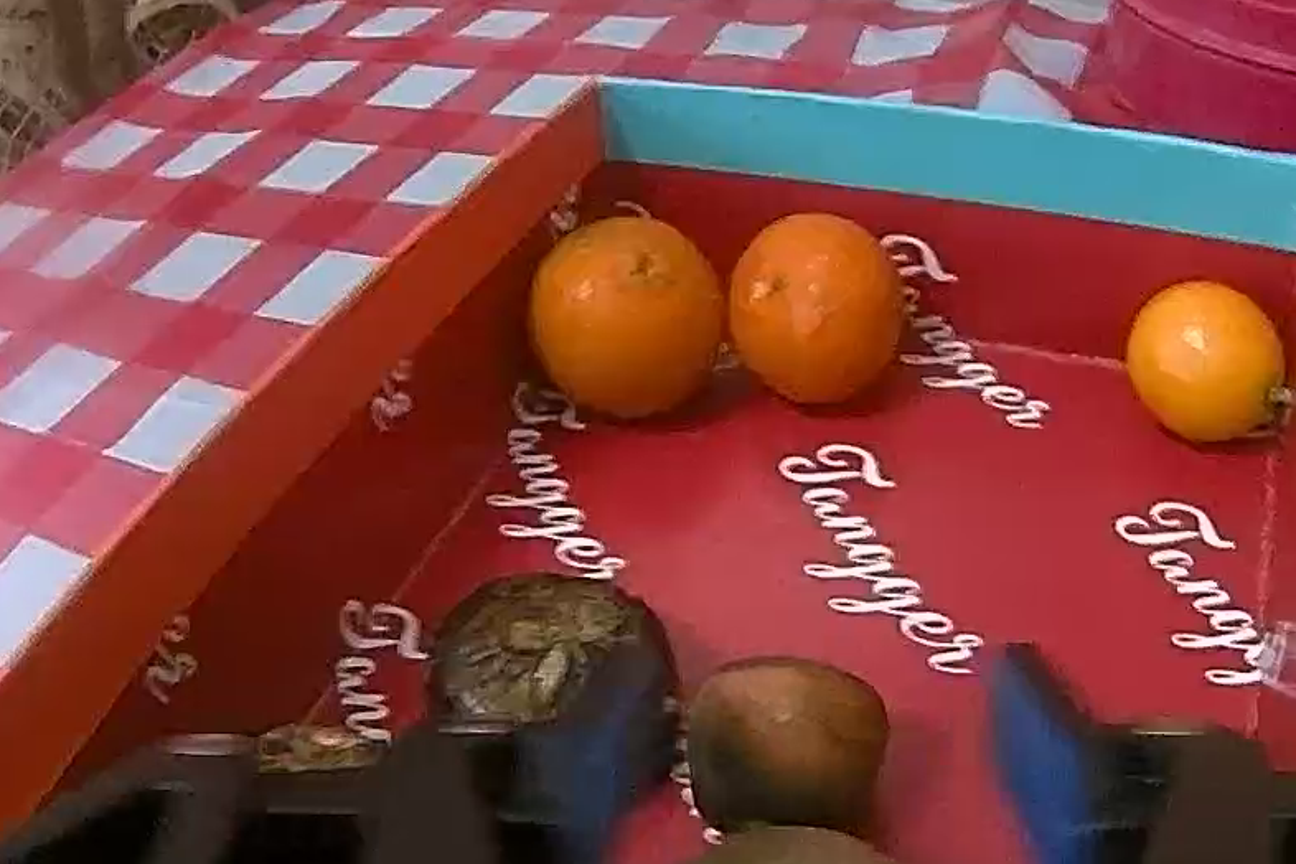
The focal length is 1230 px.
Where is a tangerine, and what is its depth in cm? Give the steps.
Pixel: (624, 302)
Opposite edges: (625, 215), (625, 417)
Apparent size = 417 − 215 = 202 px
Real size ≈ 4.2 cm
Depth = focal length × real size ÷ apparent size = 1230 × 4.2 ÷ 202 = 25.6 cm
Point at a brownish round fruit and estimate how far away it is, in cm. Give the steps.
Pixel: (780, 734)
Opposite edges: (685, 742), (887, 747)
Apparent size = √((887 − 685)² + (747 − 742)²) = 202 px
Real size ≈ 2.9 cm
Depth = focal length × real size ÷ apparent size = 1230 × 2.9 ÷ 202 = 17.7 cm
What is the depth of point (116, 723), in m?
0.157
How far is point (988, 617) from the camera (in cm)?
21.9
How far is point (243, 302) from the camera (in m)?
0.317
